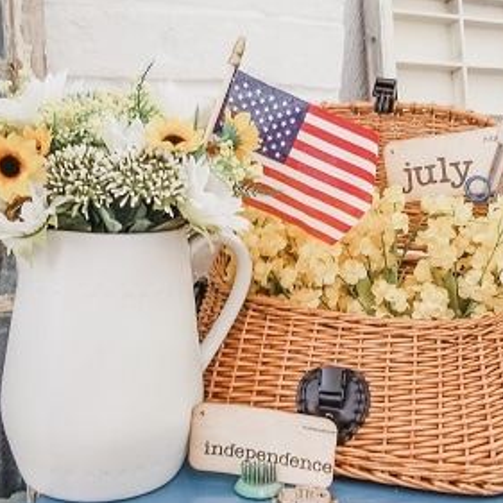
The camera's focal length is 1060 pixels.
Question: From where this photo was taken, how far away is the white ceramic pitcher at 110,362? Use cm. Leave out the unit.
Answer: 82.6

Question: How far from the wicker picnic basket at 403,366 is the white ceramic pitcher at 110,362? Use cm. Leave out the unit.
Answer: 24.7

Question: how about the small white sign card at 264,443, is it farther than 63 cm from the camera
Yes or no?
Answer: Yes.

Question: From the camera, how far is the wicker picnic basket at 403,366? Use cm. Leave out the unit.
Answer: 89.8

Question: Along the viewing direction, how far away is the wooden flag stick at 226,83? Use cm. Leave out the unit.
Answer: 88.8

